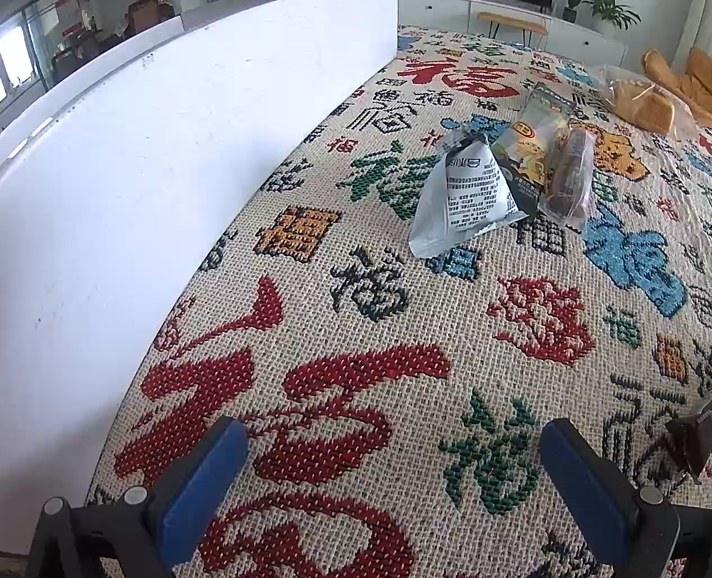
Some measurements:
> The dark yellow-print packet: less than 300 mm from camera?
Yes.
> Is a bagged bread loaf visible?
Yes.
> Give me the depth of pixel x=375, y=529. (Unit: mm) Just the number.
88
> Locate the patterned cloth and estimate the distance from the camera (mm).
x=528, y=300, 132 mm
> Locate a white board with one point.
x=134, y=159
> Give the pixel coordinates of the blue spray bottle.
Not in this picture.
